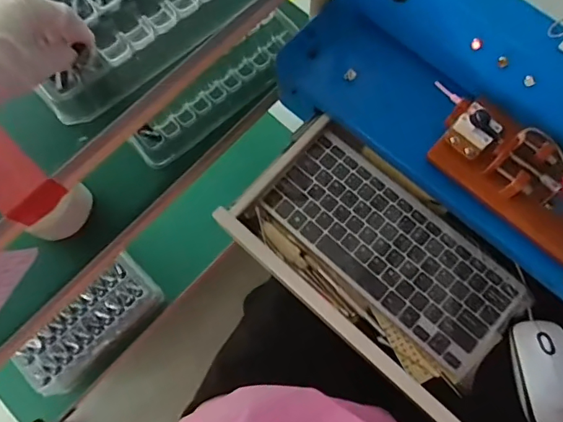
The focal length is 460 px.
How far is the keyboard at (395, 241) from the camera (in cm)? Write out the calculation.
Endpoints: (287, 168), (496, 341)
Real size: about 29.7 cm
Size in the image = sqrt((496 - 287)^2 + (341 - 168)^2) = 271 px
Distance = focal length * real size / size in the image = 460 * 29.7 / 271 = 50.4 cm
